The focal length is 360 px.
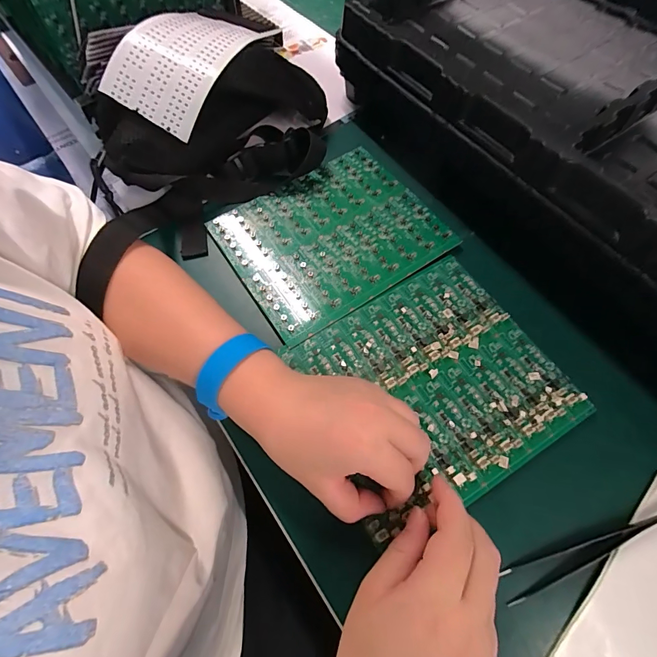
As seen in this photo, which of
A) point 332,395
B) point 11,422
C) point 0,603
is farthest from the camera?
point 332,395

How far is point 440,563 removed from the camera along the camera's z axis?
0.631 ft

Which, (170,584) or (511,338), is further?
(511,338)

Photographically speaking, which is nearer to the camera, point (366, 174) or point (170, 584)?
point (170, 584)

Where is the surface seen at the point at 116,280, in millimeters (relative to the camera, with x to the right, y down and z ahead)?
(-151, -34, 254)

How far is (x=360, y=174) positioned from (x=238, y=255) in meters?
0.162

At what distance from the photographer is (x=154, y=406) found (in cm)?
28.4

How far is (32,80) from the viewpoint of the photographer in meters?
0.484

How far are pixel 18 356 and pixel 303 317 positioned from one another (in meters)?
0.193

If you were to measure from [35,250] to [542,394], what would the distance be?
1.227 feet

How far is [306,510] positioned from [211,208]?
31.0 cm

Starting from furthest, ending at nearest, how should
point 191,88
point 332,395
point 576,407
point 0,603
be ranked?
point 191,88 → point 576,407 → point 332,395 → point 0,603

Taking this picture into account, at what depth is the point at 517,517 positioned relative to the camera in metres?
0.263

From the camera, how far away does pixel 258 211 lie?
36.9cm

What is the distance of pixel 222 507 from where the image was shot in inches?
11.84

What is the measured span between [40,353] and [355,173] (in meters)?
0.326

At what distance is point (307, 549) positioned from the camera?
9.76 inches

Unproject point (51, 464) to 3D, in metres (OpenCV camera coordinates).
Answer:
(-0.139, 0.068, 0.178)

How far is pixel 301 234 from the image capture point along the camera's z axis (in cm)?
35.6

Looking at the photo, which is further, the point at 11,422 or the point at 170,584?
the point at 170,584

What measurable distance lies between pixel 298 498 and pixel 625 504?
23.4 cm

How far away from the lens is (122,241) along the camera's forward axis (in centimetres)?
27.2

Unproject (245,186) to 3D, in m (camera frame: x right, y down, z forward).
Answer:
(-0.090, -0.154, 0.387)
